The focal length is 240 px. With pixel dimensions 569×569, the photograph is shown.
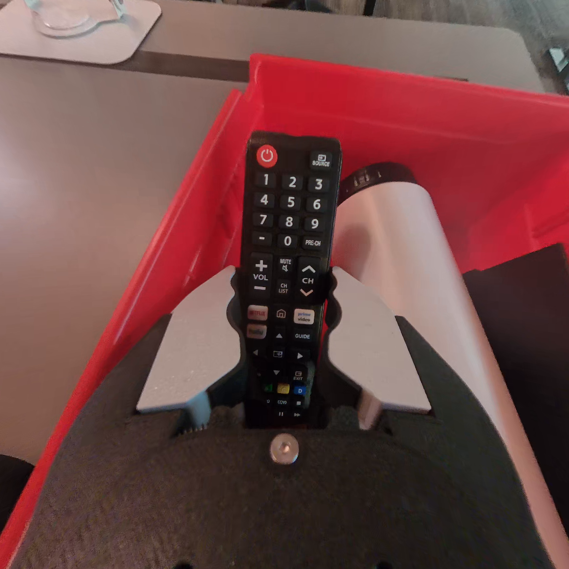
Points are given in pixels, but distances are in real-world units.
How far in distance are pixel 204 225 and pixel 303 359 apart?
0.090 m

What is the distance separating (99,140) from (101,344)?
291mm

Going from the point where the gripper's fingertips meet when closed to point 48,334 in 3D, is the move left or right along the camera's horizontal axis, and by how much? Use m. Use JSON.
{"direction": "left", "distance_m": 0.181}

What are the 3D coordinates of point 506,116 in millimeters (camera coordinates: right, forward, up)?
(131, 141, 99)

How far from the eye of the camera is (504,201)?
0.186 metres

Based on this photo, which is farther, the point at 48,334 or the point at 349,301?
the point at 48,334

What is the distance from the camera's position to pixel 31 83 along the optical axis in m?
0.297

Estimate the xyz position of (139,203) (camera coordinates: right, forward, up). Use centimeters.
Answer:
(-14.1, 23.1, 7.9)

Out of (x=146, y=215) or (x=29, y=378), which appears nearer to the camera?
(x=29, y=378)

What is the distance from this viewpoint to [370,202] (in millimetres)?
146

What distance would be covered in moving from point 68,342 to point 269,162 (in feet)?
0.653

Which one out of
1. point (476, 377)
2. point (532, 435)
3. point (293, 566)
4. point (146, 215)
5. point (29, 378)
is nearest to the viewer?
point (293, 566)

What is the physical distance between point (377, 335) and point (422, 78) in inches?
6.01

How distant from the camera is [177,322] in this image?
87mm

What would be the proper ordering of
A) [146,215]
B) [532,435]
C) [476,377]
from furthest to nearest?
[146,215]
[532,435]
[476,377]

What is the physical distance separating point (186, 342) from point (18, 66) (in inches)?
19.31

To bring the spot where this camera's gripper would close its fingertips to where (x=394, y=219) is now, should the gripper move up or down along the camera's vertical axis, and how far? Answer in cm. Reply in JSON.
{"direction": "up", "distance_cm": 2.9}

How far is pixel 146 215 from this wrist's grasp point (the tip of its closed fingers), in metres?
0.164

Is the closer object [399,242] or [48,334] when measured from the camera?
[399,242]

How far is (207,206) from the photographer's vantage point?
0.127 metres

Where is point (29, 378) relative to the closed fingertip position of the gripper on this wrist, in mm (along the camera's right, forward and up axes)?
(-183, 27, -76)

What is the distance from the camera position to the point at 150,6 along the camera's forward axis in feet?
1.192

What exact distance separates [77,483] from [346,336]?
75 millimetres

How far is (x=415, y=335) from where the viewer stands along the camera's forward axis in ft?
0.274

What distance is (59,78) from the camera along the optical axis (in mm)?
302

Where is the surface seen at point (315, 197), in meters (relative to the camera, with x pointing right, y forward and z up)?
(0.015, 0.116, 0.042)

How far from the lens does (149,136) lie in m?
0.265
